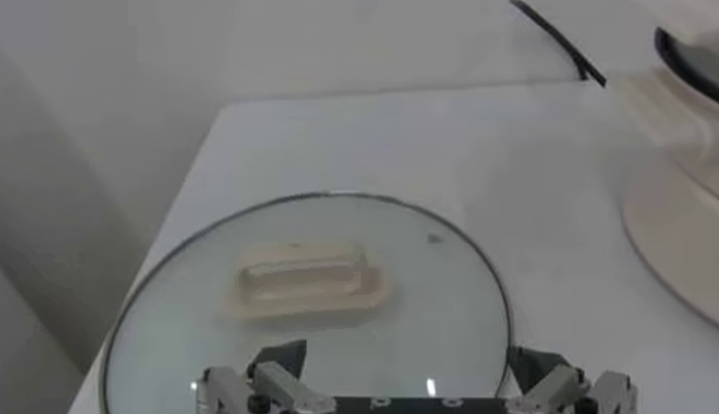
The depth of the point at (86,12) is 55 cm.
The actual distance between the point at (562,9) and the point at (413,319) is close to 41 cm.
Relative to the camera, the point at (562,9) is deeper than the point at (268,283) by 22 cm.
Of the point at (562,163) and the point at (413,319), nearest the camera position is the point at (413,319).
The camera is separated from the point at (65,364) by 71 cm.
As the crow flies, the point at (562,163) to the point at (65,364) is 71 cm.
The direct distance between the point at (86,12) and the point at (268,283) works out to 42 cm.
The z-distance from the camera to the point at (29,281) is 79 cm.
